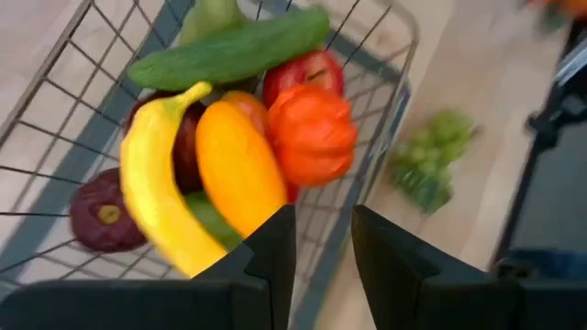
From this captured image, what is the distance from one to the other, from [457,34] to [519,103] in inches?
5.22

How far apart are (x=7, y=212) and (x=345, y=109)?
0.304 metres

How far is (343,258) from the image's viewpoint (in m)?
0.330

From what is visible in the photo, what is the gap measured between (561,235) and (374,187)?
288 millimetres

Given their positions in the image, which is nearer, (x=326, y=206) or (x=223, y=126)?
(x=223, y=126)

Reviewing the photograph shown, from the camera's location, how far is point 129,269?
11.00 inches

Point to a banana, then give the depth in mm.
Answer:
(150, 198), 192 mm

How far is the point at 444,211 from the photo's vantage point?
36.6cm

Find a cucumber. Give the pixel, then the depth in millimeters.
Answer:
(229, 50), 228 millimeters

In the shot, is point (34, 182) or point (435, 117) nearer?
point (34, 182)

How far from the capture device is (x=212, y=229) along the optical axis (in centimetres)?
21.5

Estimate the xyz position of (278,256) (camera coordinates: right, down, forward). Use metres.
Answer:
(-0.004, 0.020, 0.068)

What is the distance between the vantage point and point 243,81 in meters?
0.278

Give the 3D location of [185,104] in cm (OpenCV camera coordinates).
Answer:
(-8.1, -4.6, 21.9)

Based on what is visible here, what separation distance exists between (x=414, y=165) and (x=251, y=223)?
0.638ft

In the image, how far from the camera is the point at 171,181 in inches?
7.93

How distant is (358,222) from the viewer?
0.310 feet

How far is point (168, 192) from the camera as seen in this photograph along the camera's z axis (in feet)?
0.648

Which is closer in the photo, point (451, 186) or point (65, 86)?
point (65, 86)
